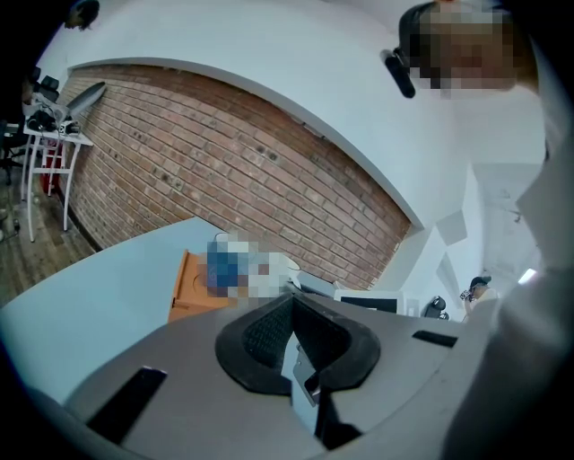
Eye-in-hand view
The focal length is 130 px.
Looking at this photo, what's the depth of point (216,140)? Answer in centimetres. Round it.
54 centimetres
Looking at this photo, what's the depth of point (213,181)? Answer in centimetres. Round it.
58 centimetres
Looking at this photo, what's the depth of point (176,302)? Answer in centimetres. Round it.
14 centimetres
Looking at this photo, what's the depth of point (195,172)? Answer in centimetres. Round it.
55 centimetres
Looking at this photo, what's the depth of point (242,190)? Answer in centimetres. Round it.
61 centimetres
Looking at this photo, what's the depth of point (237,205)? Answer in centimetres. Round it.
62 centimetres
